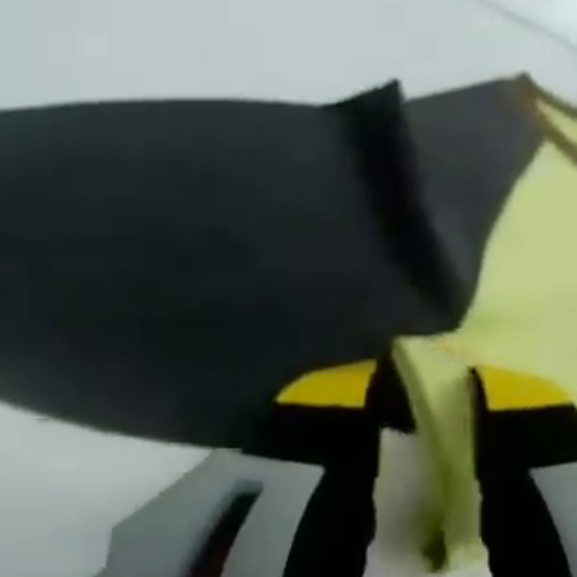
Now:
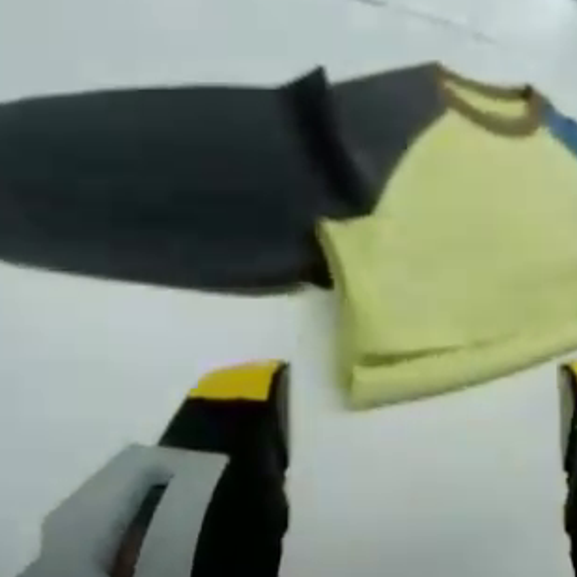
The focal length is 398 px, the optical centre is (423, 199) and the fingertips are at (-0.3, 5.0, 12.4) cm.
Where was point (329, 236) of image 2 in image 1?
[409, 357]
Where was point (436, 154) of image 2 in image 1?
[535, 199]
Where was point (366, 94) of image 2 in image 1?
[450, 116]
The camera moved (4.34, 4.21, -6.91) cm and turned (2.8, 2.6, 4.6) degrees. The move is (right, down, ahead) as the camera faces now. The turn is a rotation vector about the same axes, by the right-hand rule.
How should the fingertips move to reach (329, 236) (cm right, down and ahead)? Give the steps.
Match in image 1: (409, 357)
Lens distortion: small
Without the rotation = (409, 357) rotated by (-2.8, -2.6, -4.6) degrees = (404, 382)
Parallax in y = 382 - 236 = 146 px
Pixels from centre = 382 - 199 = 183 px
Depth = (focal length * move down - pixels from centre * move ahead) / parallax = (398 * 4.21 - 183 * (-6.91)) / 146 = (1675.58 - (-1264.53)) / 146 = 2940.11 / 146 = 20.1 cm
Right of the camera = (x - centre x) * depth / focal length = (329 - 423) * 20.1 / 398 = -4.7 cm
Down from the camera = (y - centre y) * depth / focal length = (236 - 199) * 20.1 / 398 = 1.9 cm
Offset = (right, down, depth) - fingertips = (-4.7, 1.9, 20.1) - (-0.3, 5.0, 12.4) = (-4.4, -3.1, 7.7) cm
Would closing now pinch that exact spot? no
